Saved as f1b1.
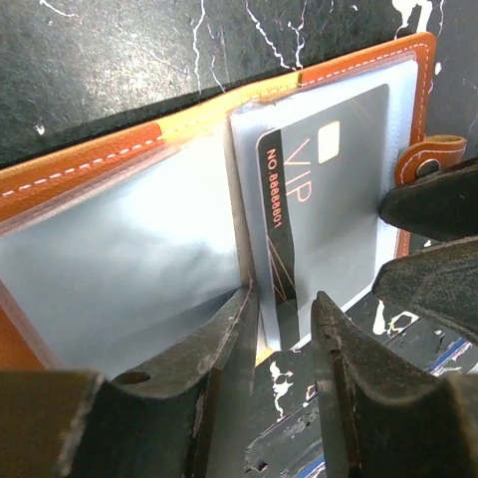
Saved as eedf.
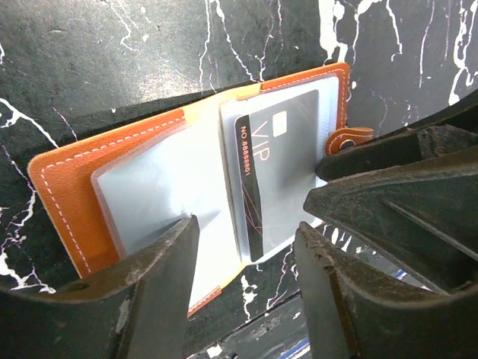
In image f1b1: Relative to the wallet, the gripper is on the right.
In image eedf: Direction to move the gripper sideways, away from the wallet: right.
